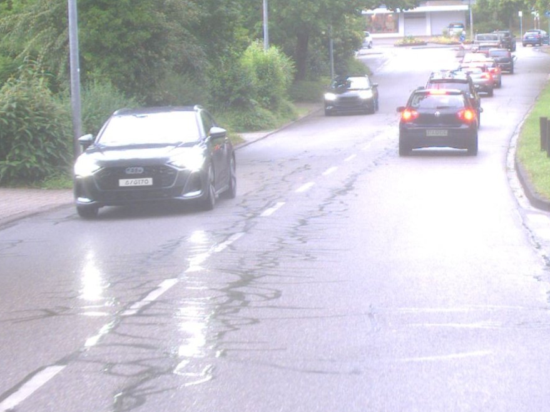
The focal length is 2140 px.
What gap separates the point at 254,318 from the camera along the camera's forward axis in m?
14.7

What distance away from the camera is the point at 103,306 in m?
16.0

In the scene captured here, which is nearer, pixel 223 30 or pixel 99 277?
pixel 99 277

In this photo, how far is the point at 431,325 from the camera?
14.5m

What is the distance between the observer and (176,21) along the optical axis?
47.5m

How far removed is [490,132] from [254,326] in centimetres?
3260

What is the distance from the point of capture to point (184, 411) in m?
10.6

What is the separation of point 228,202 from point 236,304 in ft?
45.3

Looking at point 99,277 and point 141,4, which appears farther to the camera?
point 141,4

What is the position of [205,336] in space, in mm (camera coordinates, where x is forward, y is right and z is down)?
(13721, -439, 822)

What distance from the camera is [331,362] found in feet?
40.7

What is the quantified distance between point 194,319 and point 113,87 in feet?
101

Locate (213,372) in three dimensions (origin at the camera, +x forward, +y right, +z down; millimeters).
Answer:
(12051, -347, 923)

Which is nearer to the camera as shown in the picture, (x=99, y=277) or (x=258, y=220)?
(x=99, y=277)

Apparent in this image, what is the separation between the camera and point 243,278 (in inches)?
711

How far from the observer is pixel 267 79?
68.3m

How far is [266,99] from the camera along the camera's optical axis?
68.5 meters

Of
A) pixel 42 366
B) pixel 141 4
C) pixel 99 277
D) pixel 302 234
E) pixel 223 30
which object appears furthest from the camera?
pixel 223 30

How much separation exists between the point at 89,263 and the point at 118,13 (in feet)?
82.8

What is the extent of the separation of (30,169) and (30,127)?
723 millimetres

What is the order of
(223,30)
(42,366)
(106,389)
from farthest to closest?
1. (223,30)
2. (42,366)
3. (106,389)

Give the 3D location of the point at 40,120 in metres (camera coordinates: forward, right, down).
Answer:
(37.27, -4.04, -1.47)

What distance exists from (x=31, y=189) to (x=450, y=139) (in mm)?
14050
